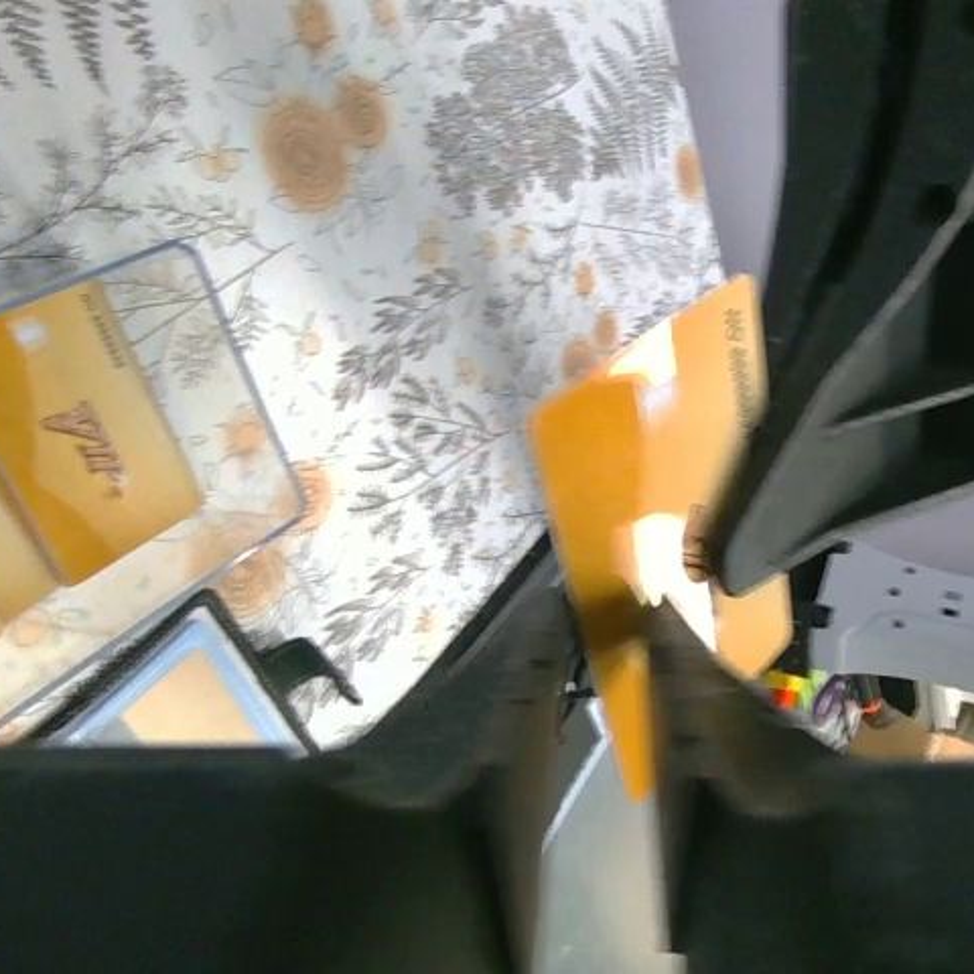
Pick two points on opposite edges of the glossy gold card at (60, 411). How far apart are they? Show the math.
Actual span ≈ 8.1 cm
Opposite edges: (12, 311), (128, 550)
Span in pixels = √((128 - 12)² + (550 - 311)²) = 266 px
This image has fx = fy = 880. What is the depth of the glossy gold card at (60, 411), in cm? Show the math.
Depth = focal length · actual span / span in pixels = 880 · 8.1 / 266 = 26.8 cm
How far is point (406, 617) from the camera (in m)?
0.422
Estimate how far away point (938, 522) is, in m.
0.782
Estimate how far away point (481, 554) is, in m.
0.468
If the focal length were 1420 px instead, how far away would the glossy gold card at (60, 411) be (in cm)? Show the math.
Depth = focal length · actual span / span in pixels = 1420 · 8.1 / 266 = 43.2 cm
